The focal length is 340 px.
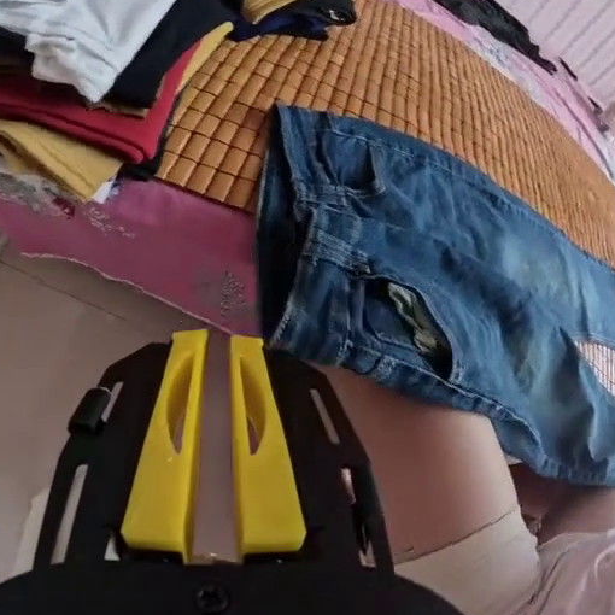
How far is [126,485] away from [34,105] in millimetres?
348

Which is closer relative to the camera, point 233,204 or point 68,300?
point 233,204

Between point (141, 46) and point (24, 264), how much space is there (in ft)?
2.583

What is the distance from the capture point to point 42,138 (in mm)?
238

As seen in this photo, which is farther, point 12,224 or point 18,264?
point 18,264

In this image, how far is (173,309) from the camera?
0.813 meters

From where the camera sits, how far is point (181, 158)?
1.187 feet

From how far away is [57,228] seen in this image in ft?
1.460

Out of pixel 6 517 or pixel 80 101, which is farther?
pixel 6 517

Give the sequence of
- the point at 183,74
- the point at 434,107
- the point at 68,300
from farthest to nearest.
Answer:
the point at 68,300
the point at 434,107
the point at 183,74

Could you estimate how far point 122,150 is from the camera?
0.277m

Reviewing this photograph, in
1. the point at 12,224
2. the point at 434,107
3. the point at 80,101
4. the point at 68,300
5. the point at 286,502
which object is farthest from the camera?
the point at 68,300

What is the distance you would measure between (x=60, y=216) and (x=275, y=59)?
415 mm

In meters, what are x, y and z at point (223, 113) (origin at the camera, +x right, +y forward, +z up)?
(-0.098, 0.401, 0.257)

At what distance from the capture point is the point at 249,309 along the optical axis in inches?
19.95

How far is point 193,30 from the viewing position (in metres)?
0.264

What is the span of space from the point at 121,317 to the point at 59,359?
0.643 ft

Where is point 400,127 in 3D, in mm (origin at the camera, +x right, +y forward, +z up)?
(158, 498, 281)

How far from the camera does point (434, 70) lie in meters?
0.624

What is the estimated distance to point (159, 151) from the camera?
34.2cm

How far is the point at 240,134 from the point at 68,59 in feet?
0.782

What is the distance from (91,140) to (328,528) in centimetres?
35.6

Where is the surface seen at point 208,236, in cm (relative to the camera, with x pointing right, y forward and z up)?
(-11.3, 37.9, 8.4)
